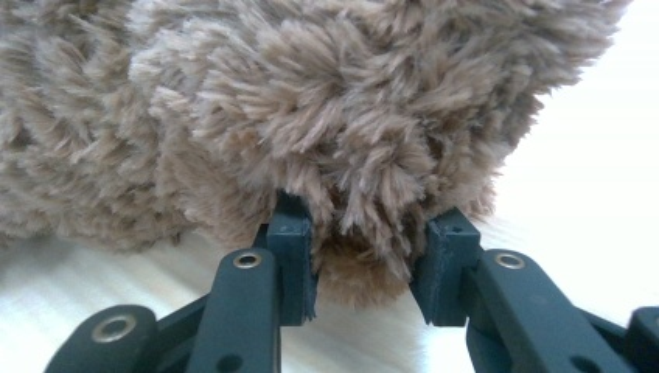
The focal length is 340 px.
> Camera distance of the surface at column 310, row 198?
3.0in
> So how far away from us is the surface at column 557, row 266 in this picture?
5.0in
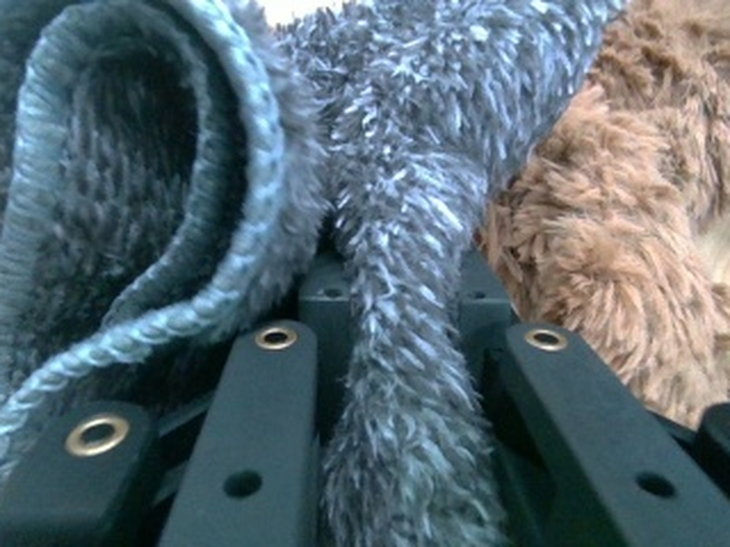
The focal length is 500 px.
> Camera distance of the surface at column 265, row 135?
3.1in
> So how far away from us is the surface at column 270, row 372 in this picture?
2.6in
